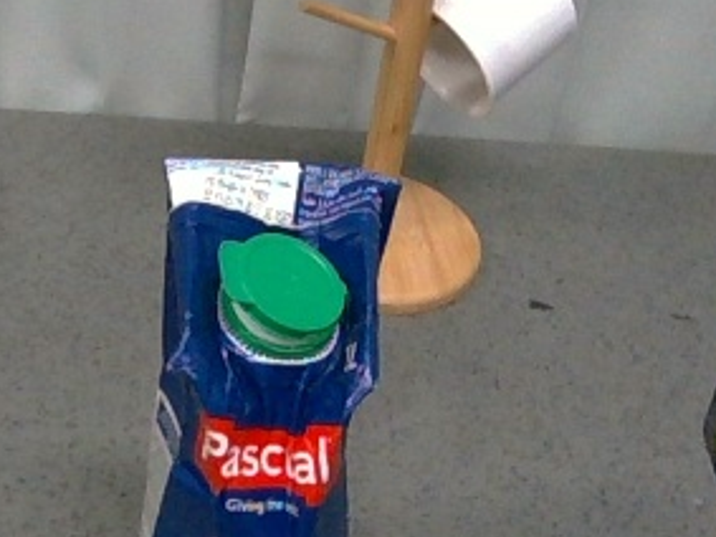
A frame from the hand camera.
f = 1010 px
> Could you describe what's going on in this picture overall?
A blue Pascual carton with a green cap stands in the foreground on a speckled grey surface. Behind it is a round-based wooden stand with a white mug hanging from it, in front of a pale grey backdrop.
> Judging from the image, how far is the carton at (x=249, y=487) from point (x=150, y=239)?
Around 34.9 centimeters
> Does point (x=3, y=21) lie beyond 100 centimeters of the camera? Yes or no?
No
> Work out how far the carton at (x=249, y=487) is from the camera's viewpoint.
Around 25.4 centimeters
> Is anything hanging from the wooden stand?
Yes, a white mug.
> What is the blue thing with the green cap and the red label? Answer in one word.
Carton
